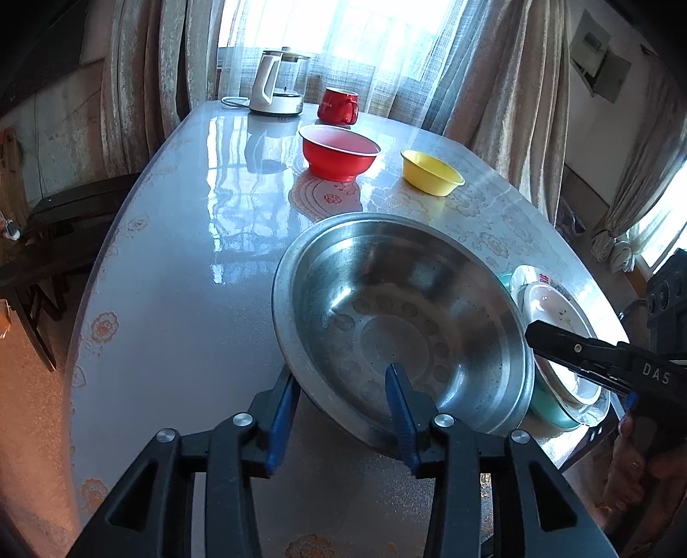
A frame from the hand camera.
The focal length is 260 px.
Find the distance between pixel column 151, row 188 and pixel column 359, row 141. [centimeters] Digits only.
29.6
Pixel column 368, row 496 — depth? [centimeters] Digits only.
12.1
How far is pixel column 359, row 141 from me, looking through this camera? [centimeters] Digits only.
34.3
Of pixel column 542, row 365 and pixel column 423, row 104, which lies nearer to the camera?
pixel column 542, row 365
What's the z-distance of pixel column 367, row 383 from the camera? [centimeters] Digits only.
16.4
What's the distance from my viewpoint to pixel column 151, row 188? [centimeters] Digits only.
23.7
